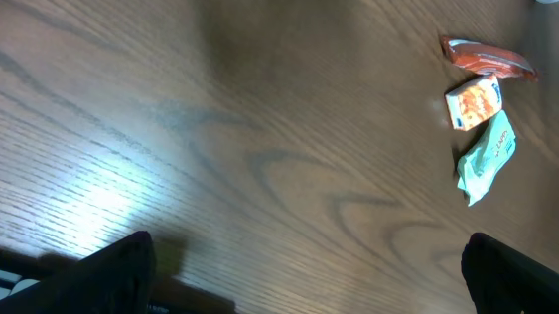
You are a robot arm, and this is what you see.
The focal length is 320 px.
- Trimming the image from the top edge downward, which of the crinkled red packet at <488, 60> or the mint-green pack stays visible longer?
= the mint-green pack
- Which way, left or right, should the robot turn its wrist to bring the mint-green pack to the middle of the picture?
= right
